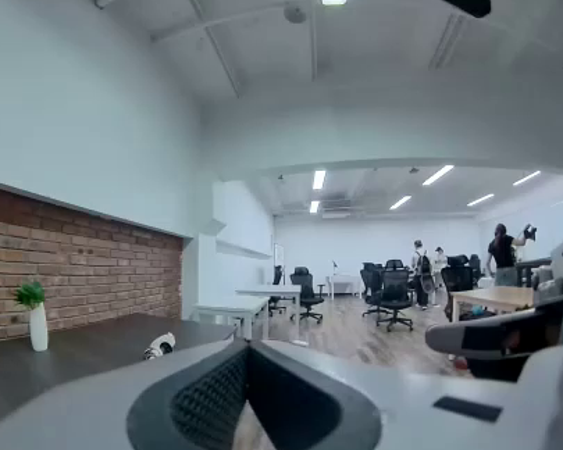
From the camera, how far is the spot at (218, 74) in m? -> 2.02 meters
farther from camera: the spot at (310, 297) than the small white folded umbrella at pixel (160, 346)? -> Yes
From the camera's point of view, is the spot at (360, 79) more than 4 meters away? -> No
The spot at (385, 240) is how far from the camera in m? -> 6.43 meters
